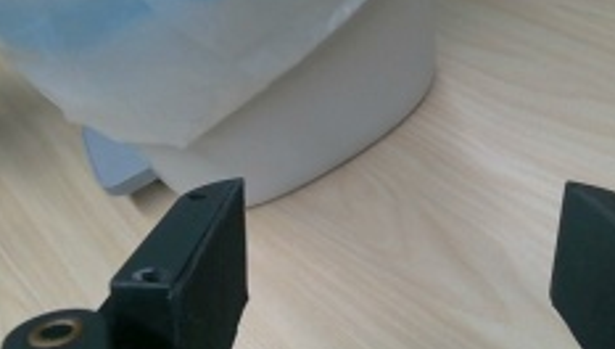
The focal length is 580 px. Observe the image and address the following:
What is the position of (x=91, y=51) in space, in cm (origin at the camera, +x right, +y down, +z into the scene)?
(-7.5, -4.3, 20.6)

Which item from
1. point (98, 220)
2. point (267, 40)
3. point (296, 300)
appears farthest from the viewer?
point (98, 220)

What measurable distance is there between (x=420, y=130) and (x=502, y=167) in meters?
0.05

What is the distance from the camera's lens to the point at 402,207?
0.962 feet

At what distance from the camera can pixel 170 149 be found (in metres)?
0.27

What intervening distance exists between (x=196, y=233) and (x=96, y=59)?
14.9 centimetres

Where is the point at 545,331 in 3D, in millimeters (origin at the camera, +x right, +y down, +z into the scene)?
(101, 67, 236)

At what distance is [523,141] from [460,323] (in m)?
0.11

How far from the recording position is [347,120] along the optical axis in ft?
0.97

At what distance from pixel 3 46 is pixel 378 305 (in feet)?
0.61

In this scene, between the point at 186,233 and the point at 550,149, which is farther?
the point at 550,149

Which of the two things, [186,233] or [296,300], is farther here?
[296,300]

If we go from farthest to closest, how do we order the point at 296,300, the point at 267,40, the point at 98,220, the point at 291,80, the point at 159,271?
the point at 98,220 → the point at 296,300 → the point at 291,80 → the point at 267,40 → the point at 159,271

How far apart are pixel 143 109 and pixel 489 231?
0.17 m

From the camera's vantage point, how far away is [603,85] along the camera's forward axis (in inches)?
11.84

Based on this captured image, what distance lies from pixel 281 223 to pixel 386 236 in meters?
0.06

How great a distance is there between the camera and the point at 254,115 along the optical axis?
26.6cm

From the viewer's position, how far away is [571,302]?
9.4 centimetres

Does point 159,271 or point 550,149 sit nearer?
point 159,271

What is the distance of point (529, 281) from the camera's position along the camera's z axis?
0.25 m

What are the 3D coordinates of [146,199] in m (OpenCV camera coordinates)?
(-0.095, 0.015, 0.348)

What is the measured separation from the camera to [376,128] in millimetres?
311

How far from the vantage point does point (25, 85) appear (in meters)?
0.46
